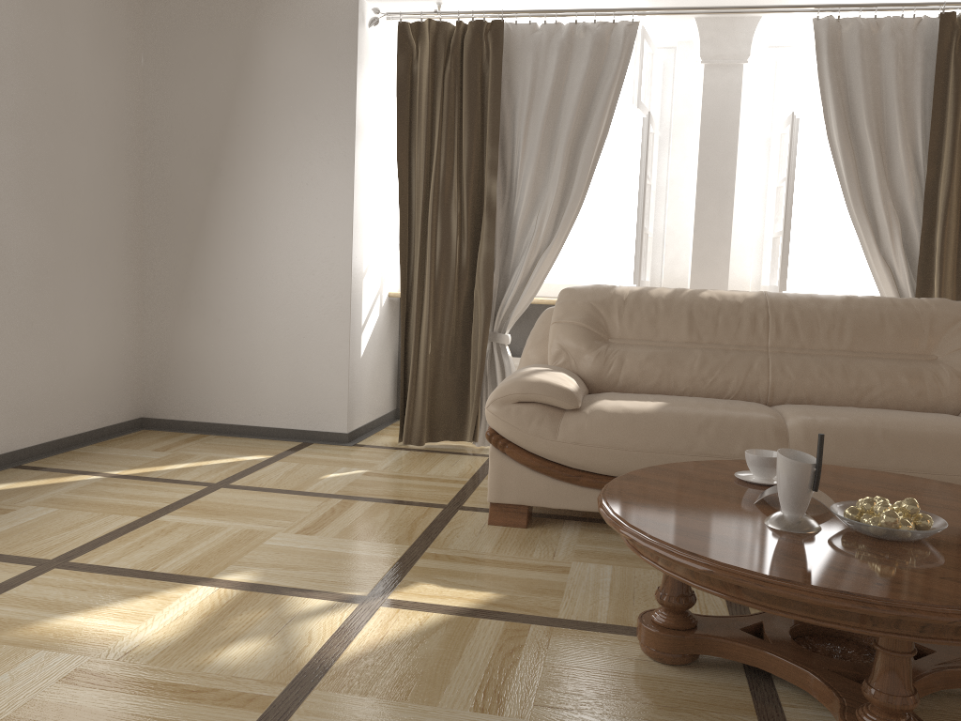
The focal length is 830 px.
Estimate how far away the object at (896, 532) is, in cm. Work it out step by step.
Opposite edges: (829, 507), (947, 527)
Real size: about 25.6 cm
Size in the image = sqrt((947 - 829)^2 + (527 - 507)^2) = 120 px
Depth = focal length * real size / size in the image = 830 * 25.6 / 120 = 177.1 cm
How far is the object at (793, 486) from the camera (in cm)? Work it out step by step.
Opposite edges: (805, 452), (792, 533)
Real size: about 17.7 cm
Size in the image = sqrt((805 - 792)^2 + (533 - 452)^2) = 82 px
Depth = focal length * real size / size in the image = 830 * 17.7 / 82 = 179.2 cm
